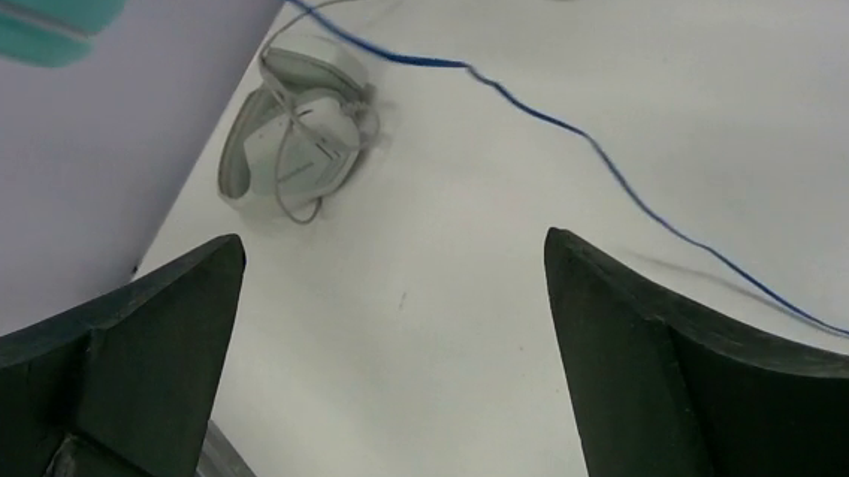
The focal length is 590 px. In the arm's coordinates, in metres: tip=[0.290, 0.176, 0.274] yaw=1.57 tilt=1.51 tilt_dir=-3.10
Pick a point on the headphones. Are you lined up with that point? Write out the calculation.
Headphones: pixel (296, 139)
Where the gripper would land if lowered vertically: (685, 422)
Error right in the image ≈ -0.235 m
Error up in the image ≈ 0.245 m
Image right, in the arm's axes = (cos(yaw), sin(yaw)) = (cos(1.57), sin(1.57)) = (0.001, 1.000)
Image up, in the arm's axes = (-sin(yaw), cos(yaw)) = (-1.000, 0.001)
Move = error right × image right + error up × image up = -0.235 × (0.001, 1.000) + 0.245 × (-1.000, 0.001) = (-0.245, -0.235) m
Goal = tip + move = (0.290, 0.176) + (-0.245, -0.235) = (0.045, -0.059) m
Distance to move = √((-0.245)² + (-0.235)²) = 0.339 m
Lined up (within 0.02 m)? 0.339 ≥ 0.02, so no
